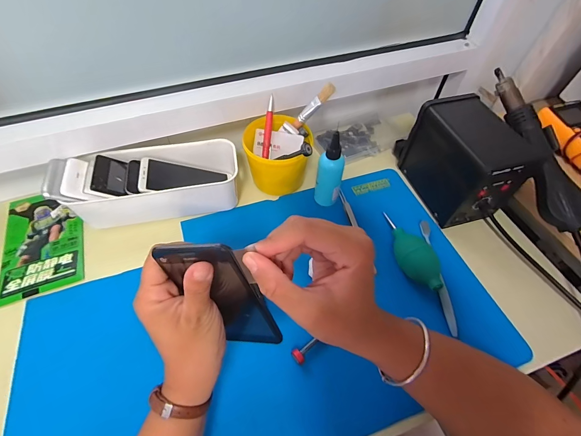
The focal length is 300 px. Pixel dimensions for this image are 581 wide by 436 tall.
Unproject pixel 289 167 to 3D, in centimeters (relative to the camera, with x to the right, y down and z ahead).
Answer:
(-0.1, -7.7, 45.8)

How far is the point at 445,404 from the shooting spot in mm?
286

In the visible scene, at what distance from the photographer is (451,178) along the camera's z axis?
0.44m

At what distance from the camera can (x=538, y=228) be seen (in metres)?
0.48

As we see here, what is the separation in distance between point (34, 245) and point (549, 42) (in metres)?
0.89

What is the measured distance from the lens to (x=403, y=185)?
54.0 cm

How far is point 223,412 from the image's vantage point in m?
0.34

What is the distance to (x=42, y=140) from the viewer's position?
456 mm

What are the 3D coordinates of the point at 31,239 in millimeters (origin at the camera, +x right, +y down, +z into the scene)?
(-393, 32, 457)

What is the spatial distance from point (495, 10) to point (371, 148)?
1.031 feet

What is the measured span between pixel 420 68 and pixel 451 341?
1.810ft

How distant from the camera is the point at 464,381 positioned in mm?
273

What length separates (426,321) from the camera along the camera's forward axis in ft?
1.32

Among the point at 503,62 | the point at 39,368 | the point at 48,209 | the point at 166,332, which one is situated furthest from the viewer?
the point at 503,62

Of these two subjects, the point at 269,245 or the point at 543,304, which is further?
the point at 543,304

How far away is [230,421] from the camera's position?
335 millimetres

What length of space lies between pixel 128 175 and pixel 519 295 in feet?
2.05

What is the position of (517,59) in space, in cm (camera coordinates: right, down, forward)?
(41.7, -29.2, 55.4)

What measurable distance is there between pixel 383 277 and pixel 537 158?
0.25m

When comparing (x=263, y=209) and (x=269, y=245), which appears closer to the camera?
(x=269, y=245)

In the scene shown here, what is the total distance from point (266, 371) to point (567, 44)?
0.71 m

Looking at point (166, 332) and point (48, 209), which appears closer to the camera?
point (166, 332)

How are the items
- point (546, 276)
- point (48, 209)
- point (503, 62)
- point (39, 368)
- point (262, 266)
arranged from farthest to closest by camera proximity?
1. point (503, 62)
2. point (48, 209)
3. point (546, 276)
4. point (39, 368)
5. point (262, 266)
